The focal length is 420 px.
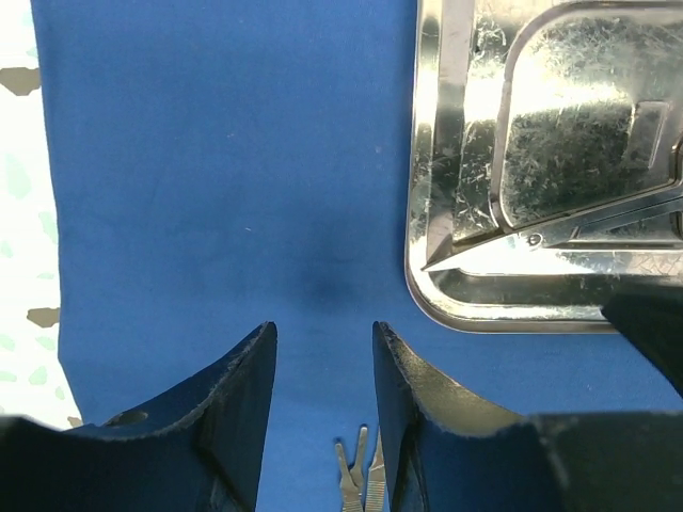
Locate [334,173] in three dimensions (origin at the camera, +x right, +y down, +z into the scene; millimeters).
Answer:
(-6, -35, 167)

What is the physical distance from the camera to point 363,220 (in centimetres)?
17.3

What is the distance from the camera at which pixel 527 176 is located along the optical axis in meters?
0.17

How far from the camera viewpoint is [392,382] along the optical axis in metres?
0.09

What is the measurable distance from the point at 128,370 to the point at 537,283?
7.72 inches

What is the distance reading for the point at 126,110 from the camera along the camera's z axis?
0.529 ft

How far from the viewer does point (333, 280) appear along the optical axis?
18.3cm

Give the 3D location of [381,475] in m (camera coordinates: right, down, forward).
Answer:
(0.018, 0.116, 0.222)

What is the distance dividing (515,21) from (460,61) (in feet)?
0.08

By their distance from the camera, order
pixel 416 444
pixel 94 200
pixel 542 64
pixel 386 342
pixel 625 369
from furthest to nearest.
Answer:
pixel 625 369 > pixel 94 200 > pixel 542 64 > pixel 386 342 > pixel 416 444

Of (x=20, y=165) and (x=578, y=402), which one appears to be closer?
(x=20, y=165)

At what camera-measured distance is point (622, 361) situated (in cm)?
19.3

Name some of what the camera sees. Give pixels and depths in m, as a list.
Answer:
- tray (443, 161): 0.165 m

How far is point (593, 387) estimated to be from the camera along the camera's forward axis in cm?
19.8

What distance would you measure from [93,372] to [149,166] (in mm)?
108

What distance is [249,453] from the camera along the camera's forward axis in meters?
0.10

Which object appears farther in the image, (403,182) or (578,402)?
(578,402)

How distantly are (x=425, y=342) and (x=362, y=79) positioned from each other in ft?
0.38
